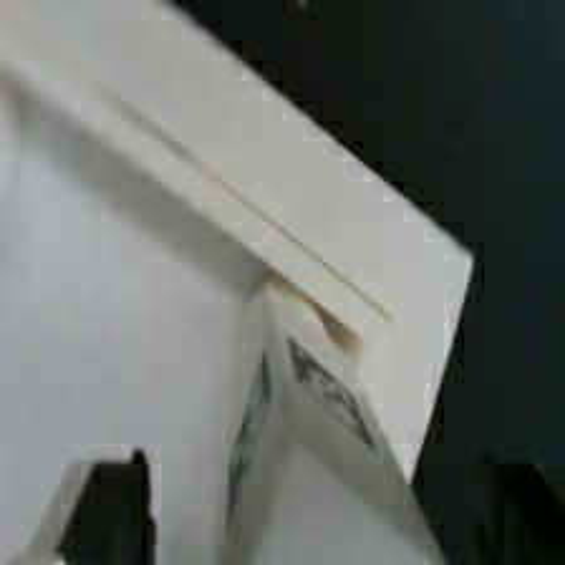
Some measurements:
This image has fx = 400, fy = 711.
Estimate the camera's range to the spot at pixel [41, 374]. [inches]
Estimated at 5.7 in.

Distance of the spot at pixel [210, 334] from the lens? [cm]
Roughly 14.8 cm.

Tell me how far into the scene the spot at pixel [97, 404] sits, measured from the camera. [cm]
Somewhere near 14.7 cm.

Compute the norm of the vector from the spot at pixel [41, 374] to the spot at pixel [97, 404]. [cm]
It comes to 2.0 cm.

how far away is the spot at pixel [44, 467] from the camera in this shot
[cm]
Its depth is about 14.8 cm.

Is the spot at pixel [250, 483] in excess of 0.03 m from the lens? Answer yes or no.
yes

